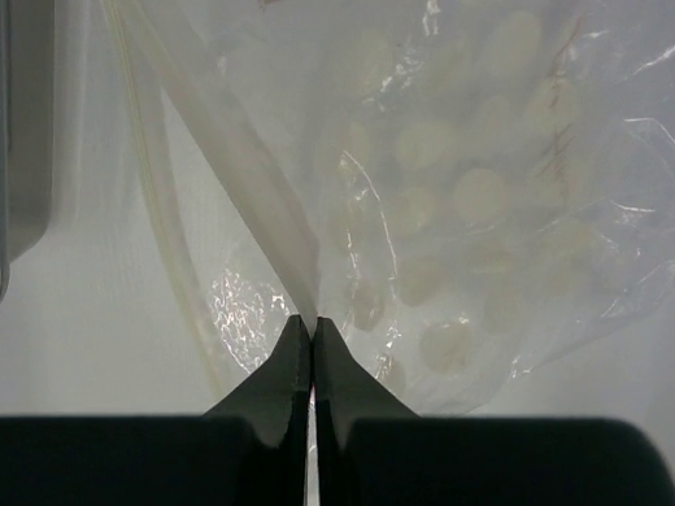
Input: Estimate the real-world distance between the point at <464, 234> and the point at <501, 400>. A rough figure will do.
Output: I get 5 in.
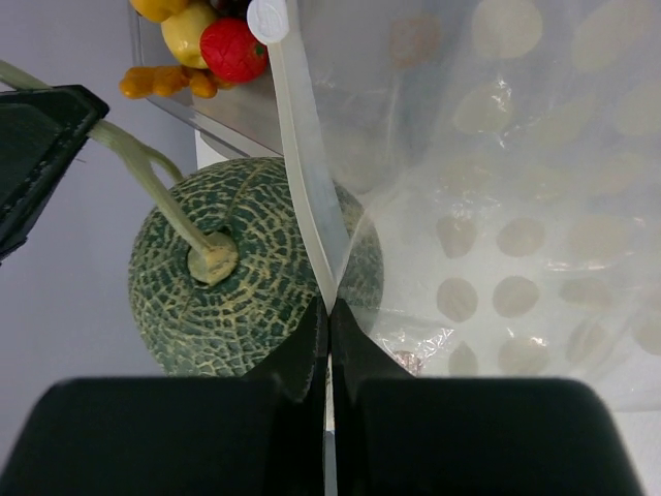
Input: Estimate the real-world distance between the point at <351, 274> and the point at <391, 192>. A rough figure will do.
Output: I get 7 in.
